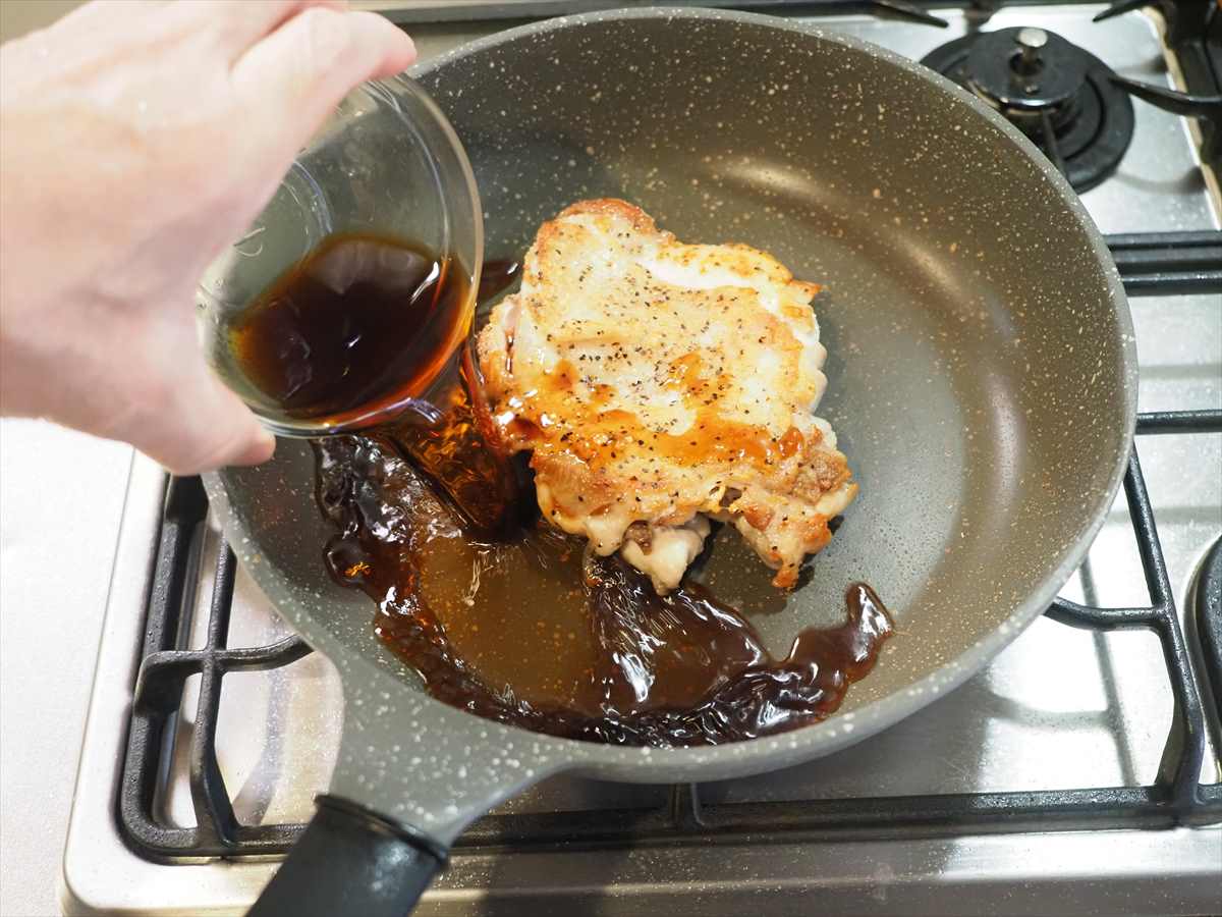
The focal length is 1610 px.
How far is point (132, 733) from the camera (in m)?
0.39
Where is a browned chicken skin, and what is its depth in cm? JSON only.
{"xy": [665, 393], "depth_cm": 42.0}
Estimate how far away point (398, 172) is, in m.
0.40
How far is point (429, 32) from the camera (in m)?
0.52
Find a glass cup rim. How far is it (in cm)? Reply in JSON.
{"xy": [471, 271], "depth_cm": 40.5}
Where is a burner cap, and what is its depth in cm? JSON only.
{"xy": [1046, 97], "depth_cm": 46.3}
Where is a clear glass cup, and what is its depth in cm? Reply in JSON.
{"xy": [350, 195], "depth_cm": 40.0}
